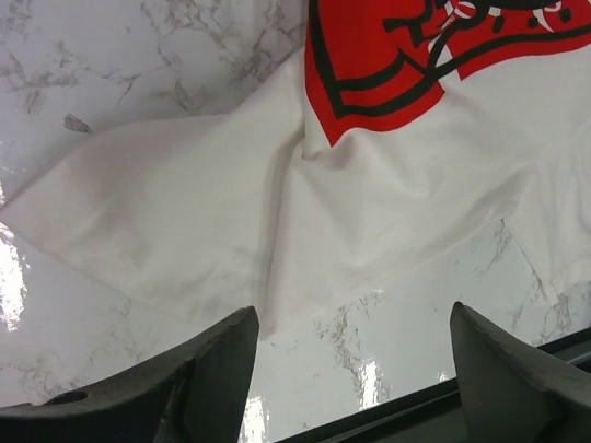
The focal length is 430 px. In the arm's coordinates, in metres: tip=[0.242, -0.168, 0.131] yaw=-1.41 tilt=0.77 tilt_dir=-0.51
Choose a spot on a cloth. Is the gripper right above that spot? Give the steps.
Cloth: at (424, 120)
Going straight down, the gripper lands at: (245, 243)
Error right in the picture ≈ 0.110 m
Error up in the picture ≈ 0.068 m
Picture right, in the arm's axes = (cos(yaw), sin(yaw)) = (cos(-1.41), sin(-1.41)) = (0.160, -0.987)
Picture up, in the arm's axes = (-sin(yaw), cos(yaw)) = (0.987, 0.160)
Move = error right × picture right + error up × picture up = 0.110 × (0.160, -0.987) + 0.068 × (0.987, 0.160) = (0.085, -0.098) m
Target = tip + move = (0.242, -0.168) + (0.085, -0.098) = (0.327, -0.266) m
Distance to move = √(0.085² + (-0.098)²) = 0.130 m
Lined up (within 0.02 m)? 0.130 ≥ 0.02, so no
